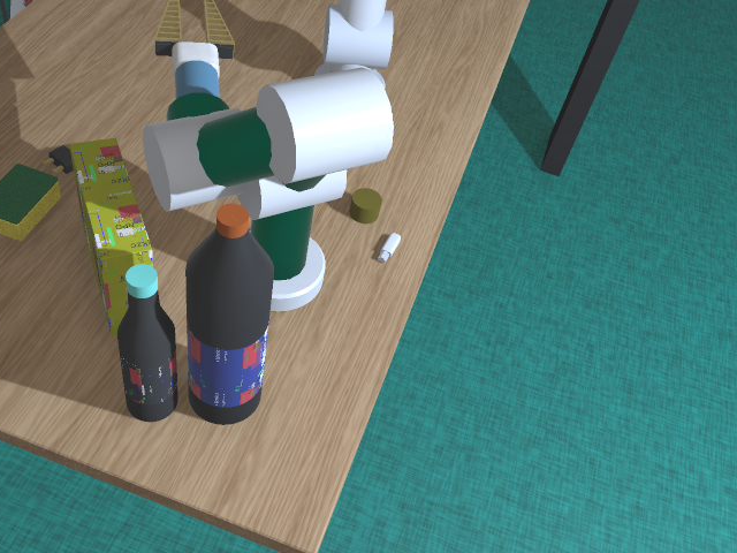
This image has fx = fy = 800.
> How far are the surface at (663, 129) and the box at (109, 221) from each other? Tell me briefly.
~85.1 inches
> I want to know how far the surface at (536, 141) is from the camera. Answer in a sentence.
The depth is 97.4 inches.
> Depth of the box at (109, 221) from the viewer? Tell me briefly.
About 36.4 inches.
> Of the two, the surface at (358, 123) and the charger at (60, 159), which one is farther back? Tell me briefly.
The charger at (60, 159), I'd say.
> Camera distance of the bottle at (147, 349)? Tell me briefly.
Roughly 32.5 inches from the viewpoint.
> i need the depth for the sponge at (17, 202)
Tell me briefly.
Approximately 41.9 inches.
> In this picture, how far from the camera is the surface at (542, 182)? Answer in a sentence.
The surface at (542, 182) sits about 92.5 inches away.
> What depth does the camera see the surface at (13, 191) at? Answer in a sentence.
It's roughly 42.3 inches from the lens.
